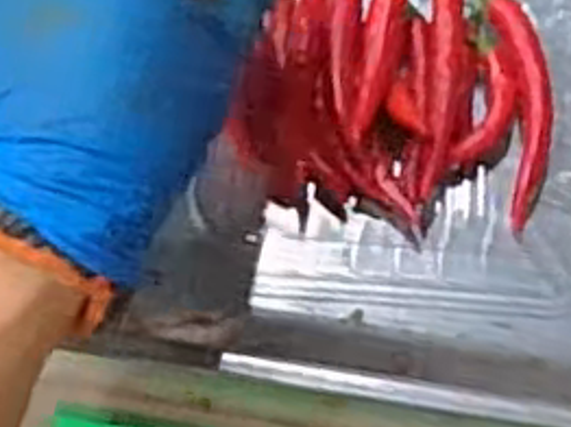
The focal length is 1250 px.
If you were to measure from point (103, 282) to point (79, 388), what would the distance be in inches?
4.78

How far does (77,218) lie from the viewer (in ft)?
0.99

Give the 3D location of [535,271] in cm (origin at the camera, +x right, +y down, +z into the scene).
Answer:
(8.1, 1.9, 40.8)

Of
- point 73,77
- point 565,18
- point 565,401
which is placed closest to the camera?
point 73,77

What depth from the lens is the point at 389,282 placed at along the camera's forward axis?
0.41 m

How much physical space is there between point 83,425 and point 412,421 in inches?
4.32

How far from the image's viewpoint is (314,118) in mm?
412

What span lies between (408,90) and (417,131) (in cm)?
1.6

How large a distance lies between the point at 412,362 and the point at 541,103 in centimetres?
9.6

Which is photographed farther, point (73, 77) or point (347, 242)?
point (347, 242)

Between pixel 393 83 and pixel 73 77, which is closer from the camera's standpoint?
pixel 73 77

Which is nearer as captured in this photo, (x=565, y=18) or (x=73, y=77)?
(x=73, y=77)

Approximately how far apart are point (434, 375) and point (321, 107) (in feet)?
0.31

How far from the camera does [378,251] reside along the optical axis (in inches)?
16.11

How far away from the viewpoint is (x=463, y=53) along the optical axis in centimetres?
42.3

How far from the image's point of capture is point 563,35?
43.9 centimetres

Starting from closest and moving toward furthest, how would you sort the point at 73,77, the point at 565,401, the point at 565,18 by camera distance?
1. the point at 73,77
2. the point at 565,401
3. the point at 565,18

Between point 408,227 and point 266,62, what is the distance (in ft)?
0.24

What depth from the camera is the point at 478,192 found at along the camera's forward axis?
0.41 metres

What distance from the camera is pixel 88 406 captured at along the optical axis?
16.51 inches

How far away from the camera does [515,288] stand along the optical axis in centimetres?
40.6

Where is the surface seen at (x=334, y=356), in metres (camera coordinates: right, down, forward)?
(0.015, 0.045, 0.398)

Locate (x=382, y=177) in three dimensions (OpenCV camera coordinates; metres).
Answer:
(0.032, -0.012, 0.408)
